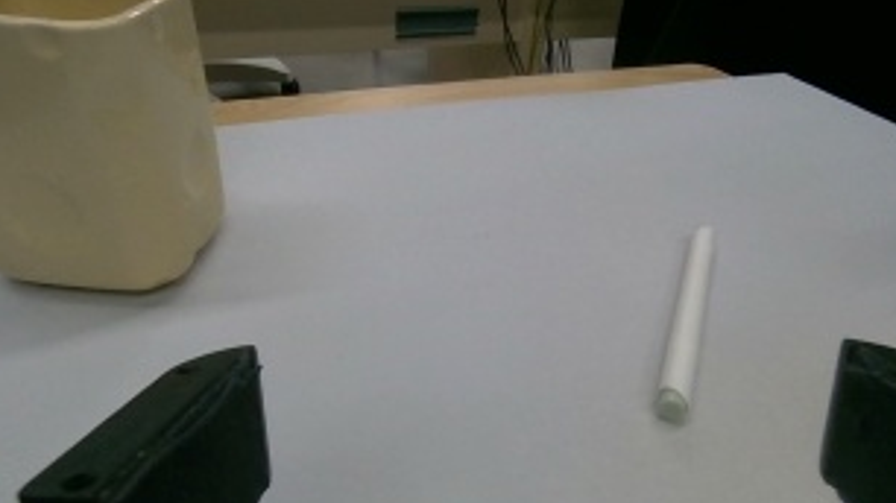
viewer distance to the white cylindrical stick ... 25.4 cm
